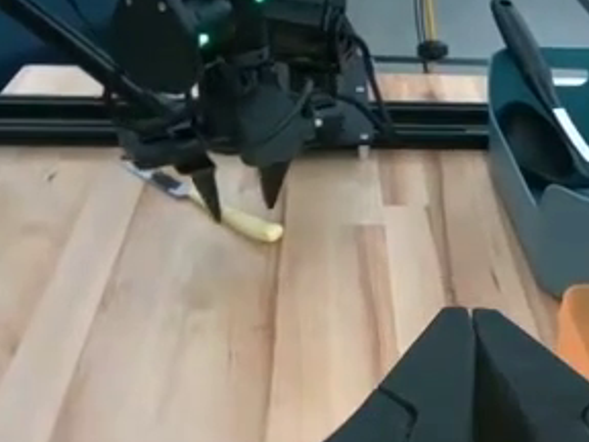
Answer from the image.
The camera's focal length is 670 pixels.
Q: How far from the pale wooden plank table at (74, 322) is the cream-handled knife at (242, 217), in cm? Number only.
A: 16.8
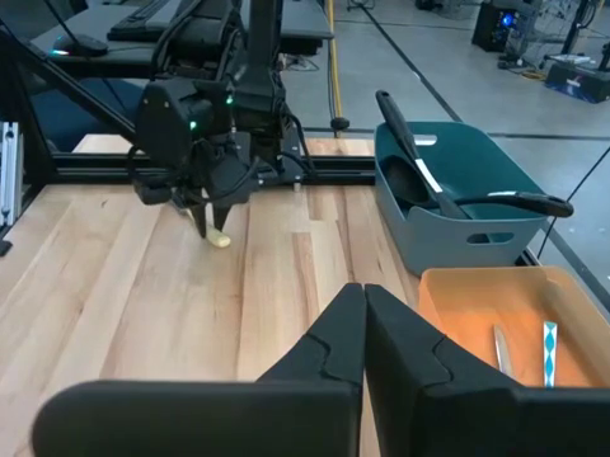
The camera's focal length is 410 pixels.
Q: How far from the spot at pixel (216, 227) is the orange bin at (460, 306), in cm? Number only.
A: 34.5
